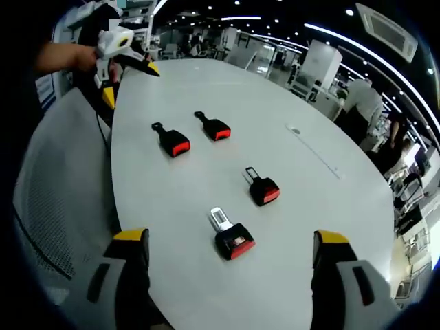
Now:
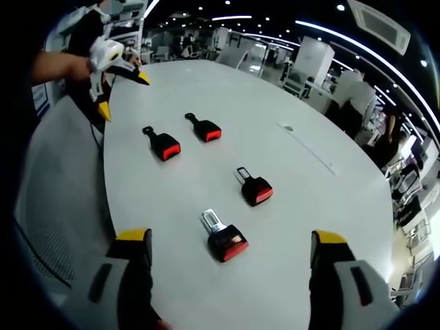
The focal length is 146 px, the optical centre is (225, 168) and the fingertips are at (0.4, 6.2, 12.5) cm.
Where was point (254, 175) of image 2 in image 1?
[262, 176]
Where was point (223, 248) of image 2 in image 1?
[230, 246]
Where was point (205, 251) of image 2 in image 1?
[212, 249]
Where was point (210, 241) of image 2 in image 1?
[218, 239]
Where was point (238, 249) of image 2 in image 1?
[245, 247]
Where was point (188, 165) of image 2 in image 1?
[197, 163]
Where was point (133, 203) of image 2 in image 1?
[139, 199]
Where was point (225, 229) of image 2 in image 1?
[233, 228]
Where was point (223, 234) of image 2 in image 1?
[230, 232]
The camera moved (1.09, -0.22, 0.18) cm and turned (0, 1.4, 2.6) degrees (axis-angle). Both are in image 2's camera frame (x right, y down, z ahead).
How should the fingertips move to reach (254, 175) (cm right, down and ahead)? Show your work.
In image 1: (262, 176)
Lens distortion: small
Without the rotation = (262, 176) rotated by (0, -1.4, -2.6) degrees = (259, 174)
Parallax in x = 259 - 254 = 5 px, too small to triangulate
Estimated depth ~ 32.0 cm
Right of the camera = (x - centre x) * depth / focal length = (254 - 225) * 32.0 / 146 = 6.4 cm
Down from the camera = (y - centre y) * depth / focal length = (175 - 168) * 32.0 / 146 = 1.5 cm
From the fingertips = (right, down, depth) - fingertips = (6.4, 1.5, 32.0) - (0.4, 6.2, 12.5) = (6.0, -4.7, 19.5) cm
Between the fingers? no
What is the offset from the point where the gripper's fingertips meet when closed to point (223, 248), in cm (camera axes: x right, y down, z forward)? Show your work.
In image 1: (230, 246)
Lens distortion: too large to triangulate
Estimated depth ~ 18.5 cm
Right of the camera ~ -0.2 cm
Down from the camera ~ 11.4 cm
From the fingertips = (right, down, depth) - fingertips = (-0.2, 11.4, 18.5) - (0.4, 6.2, 12.5) = (-0.6, 5.2, 6.0) cm
Between the fingers? no
